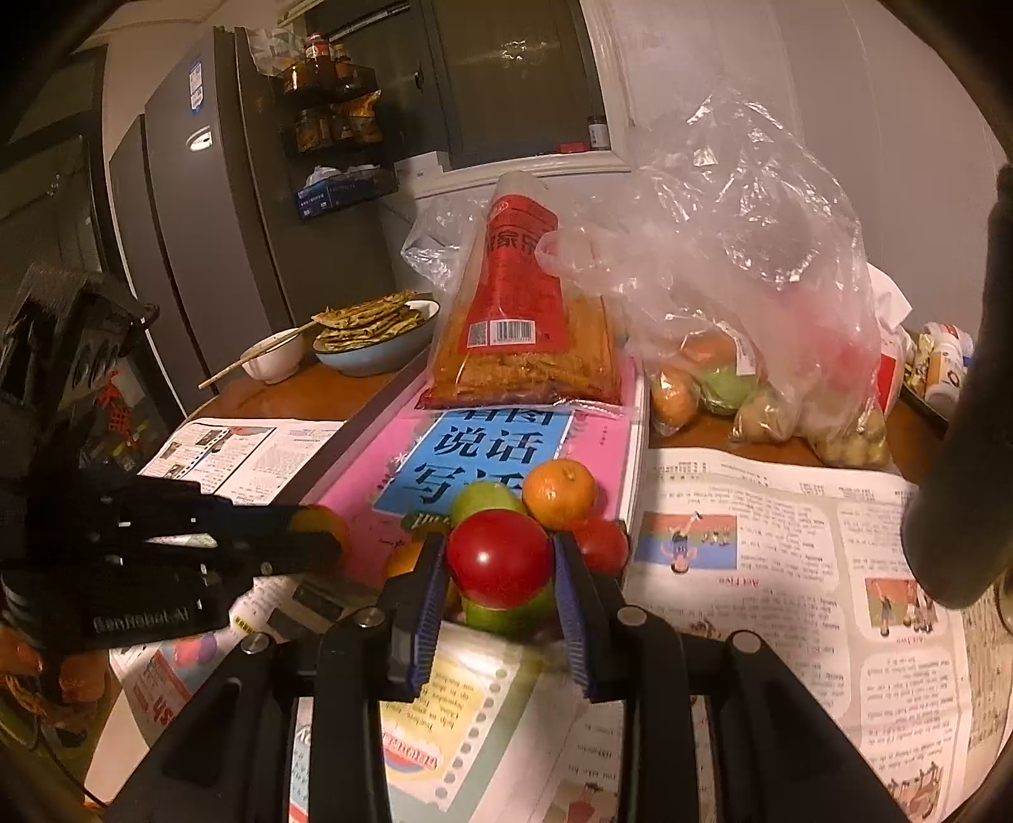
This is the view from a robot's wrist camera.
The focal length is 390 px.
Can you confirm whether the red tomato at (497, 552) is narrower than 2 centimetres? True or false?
false

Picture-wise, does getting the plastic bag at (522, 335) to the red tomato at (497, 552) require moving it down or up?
down

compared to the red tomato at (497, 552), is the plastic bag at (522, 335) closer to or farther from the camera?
farther

